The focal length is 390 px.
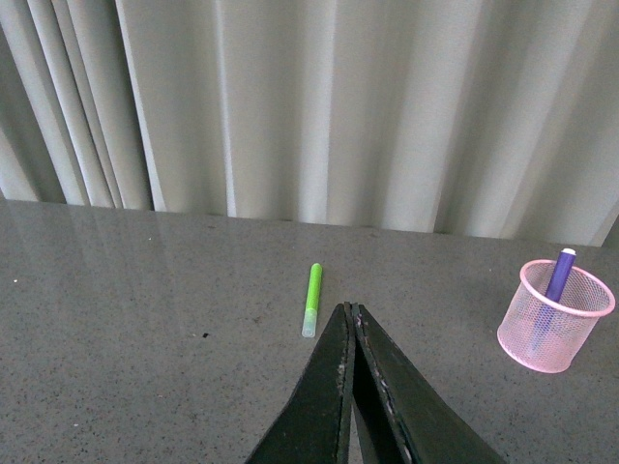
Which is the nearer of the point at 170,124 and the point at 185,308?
the point at 185,308

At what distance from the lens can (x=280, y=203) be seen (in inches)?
27.73

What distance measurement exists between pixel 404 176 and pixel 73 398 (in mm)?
535

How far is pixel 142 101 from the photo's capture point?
57.9cm

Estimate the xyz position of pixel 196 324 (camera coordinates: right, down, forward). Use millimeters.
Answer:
(-135, 105, 465)

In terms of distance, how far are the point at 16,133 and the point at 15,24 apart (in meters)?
0.194

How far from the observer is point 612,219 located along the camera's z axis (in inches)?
25.19

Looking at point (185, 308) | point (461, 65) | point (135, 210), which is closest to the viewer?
point (185, 308)

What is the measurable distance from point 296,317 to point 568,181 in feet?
1.696

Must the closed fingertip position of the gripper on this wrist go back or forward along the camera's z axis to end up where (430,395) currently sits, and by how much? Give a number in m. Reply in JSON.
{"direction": "back", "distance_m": 0.034}

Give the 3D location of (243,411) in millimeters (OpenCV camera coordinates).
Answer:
(-63, 166, 367)

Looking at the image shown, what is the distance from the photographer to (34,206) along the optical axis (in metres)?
0.693

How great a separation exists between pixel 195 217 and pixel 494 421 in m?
0.545

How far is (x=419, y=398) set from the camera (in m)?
0.066

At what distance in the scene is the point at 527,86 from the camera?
548 millimetres

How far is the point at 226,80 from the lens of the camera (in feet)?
1.829

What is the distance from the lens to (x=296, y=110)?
60.5 centimetres

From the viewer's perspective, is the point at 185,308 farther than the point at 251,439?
Yes

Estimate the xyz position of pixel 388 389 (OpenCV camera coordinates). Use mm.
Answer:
(14, 27, 69)

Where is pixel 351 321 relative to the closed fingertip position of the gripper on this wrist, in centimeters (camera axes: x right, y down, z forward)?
(0.1, -0.2, -1.3)

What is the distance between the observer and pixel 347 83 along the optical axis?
0.554 m

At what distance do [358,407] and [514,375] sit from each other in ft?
1.372

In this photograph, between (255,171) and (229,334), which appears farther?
(255,171)

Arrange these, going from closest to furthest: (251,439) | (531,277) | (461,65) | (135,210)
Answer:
1. (251,439)
2. (531,277)
3. (461,65)
4. (135,210)

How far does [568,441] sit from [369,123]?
0.464 m

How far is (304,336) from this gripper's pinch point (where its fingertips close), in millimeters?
367

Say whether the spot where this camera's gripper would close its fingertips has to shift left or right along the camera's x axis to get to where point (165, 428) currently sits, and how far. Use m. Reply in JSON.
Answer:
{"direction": "left", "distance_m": 0.139}
